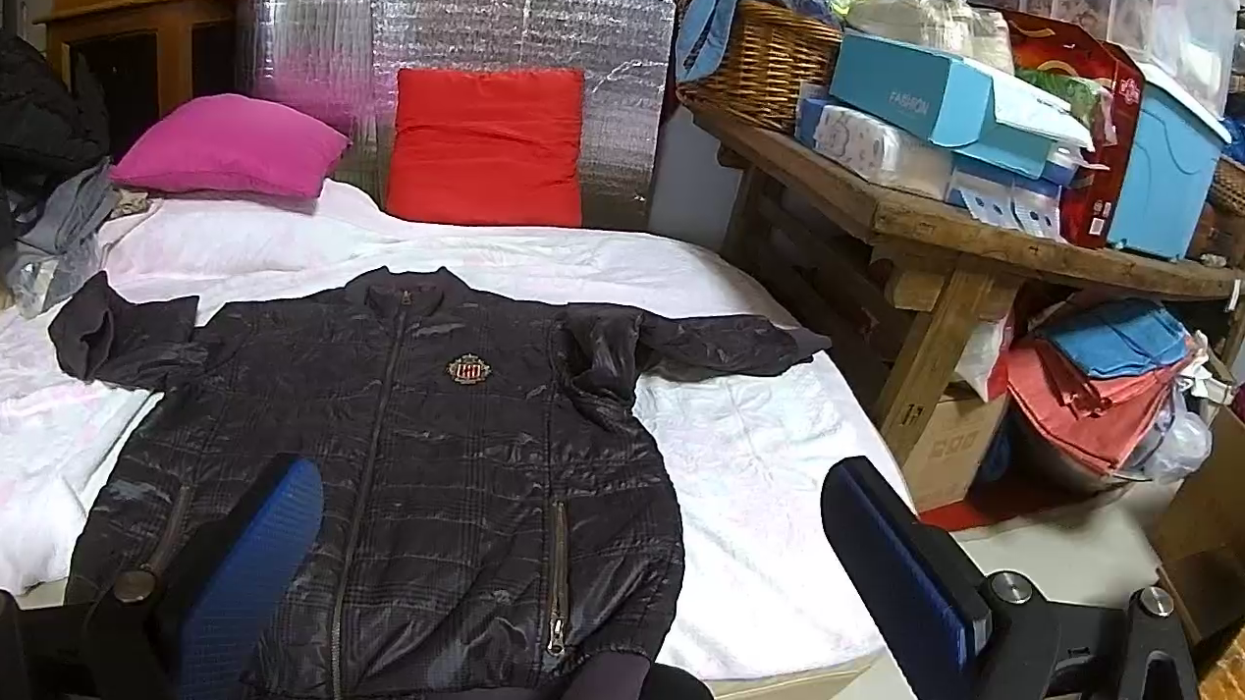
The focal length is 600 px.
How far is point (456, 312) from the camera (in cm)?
74.6
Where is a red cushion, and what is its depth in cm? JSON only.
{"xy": [487, 147], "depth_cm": 119.1}
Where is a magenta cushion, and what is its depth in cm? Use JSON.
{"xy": [231, 142], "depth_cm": 87.3}
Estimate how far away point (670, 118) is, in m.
1.362
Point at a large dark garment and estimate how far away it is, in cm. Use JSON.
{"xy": [476, 617], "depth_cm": 36.0}
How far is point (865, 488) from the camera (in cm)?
9.4
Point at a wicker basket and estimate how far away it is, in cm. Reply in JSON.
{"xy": [777, 49], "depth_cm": 88.5}
